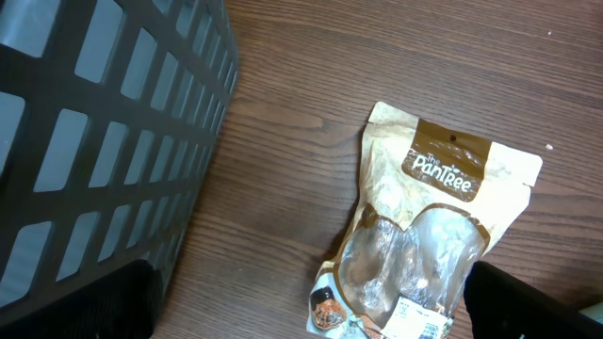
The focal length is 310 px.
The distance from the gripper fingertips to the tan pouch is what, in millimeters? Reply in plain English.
Approximately 224mm.

